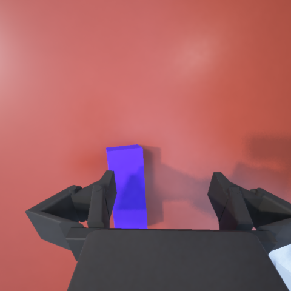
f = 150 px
* **depth at the block at x=128, y=186:** 144mm
* **depth at the point at x=153, y=225:** 182mm
* **depth at the point at x=124, y=44:** 141mm
* **depth at the point at x=287, y=272:** 1751mm
